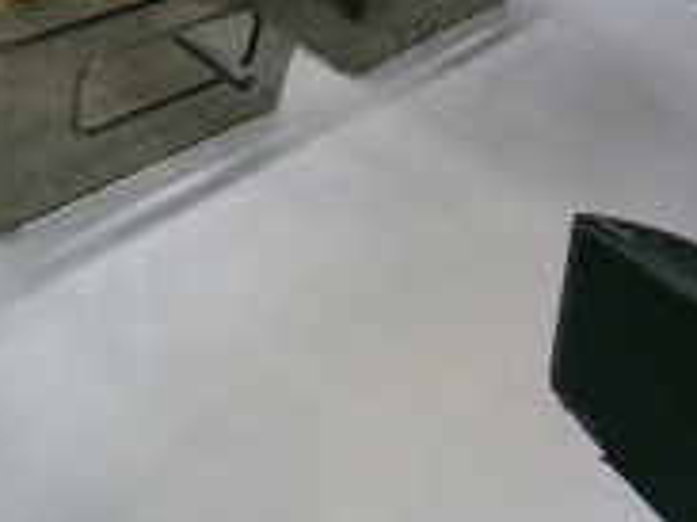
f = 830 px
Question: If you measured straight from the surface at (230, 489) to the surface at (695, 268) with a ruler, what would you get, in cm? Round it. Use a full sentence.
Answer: A straight line from the surface at (230, 489) to the surface at (695, 268) would be 16 centimeters long.

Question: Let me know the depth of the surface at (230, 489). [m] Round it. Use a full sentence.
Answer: The depth of the surface at (230, 489) is 0.23 meters.

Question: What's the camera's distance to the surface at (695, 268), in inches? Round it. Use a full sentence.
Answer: From where the picture was taken, the surface at (695, 268) is about 3 inches away.

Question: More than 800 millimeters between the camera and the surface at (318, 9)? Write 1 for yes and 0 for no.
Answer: 0

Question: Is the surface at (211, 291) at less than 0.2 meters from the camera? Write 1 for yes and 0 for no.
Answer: 0

